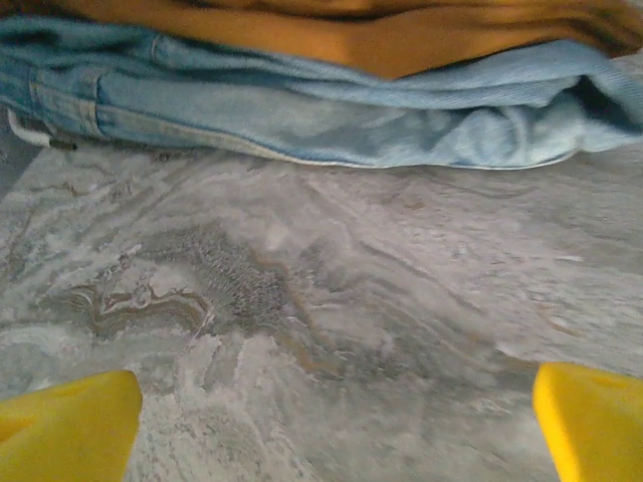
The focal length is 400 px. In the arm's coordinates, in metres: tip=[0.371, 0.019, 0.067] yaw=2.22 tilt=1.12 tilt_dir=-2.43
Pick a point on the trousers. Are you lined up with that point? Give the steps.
Trousers: pixel (382, 40)
Where the gripper would land if lowered vertically: (351, 436)
Gap right in the image ≈ 0.025 m
Gap up in the image ≈ 0.152 m
Image right, in the arm's axes = (cos(yaw), sin(yaw)) = (cos(2.22), sin(2.22)) = (-0.605, 0.797)
Image up, in the arm's axes = (-sin(yaw), cos(yaw)) = (-0.797, -0.605)
Move = gap right · image right + gap up · image up = 0.025 · (-0.605, 0.797) + 0.152 · (-0.797, -0.605) = (-0.136, -0.072) m
Target = tip + move = (0.371, 0.019) + (-0.136, -0.072) = (0.235, -0.053) m
Length of the move = √((-0.136)² + (-0.072)²) = 0.154 m
Lined up (within 0.02 m)? 0.154 ≥ 0.02, so no
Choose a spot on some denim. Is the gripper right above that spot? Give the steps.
Denim: pixel (332, 110)
Where the gripper would land if lowered vertically: (351, 436)
Gap right in the image ≈ -0.003 m
Gap up in the image ≈ 0.150 m
Image right, in the arm's axes = (cos(yaw), sin(yaw)) = (cos(2.22), sin(2.22)) = (-0.605, 0.797)
Image up, in the arm's axes = (-sin(yaw), cos(yaw)) = (-0.797, -0.605)
Move = gap right · image right + gap up · image up = -0.003 · (-0.605, 0.797) + 0.150 · (-0.797, -0.605) = (-0.118, -0.093) m
Target = tip + move = (0.371, 0.019) + (-0.118, -0.093) = (0.253, -0.074) m
Length of the move = √((-0.118)² + (-0.093)²) = 0.150 m
Lined up (within 0.02 m)? 0.150 ≥ 0.02, so no
